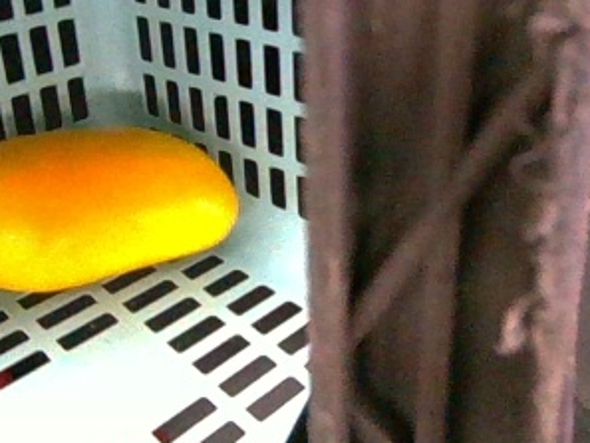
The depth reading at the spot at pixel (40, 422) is 27.8 cm.
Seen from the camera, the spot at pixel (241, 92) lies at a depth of 31.1 cm.
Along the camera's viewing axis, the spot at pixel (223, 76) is 31.5 cm out.
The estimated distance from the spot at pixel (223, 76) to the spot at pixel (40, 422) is 14.2 cm.
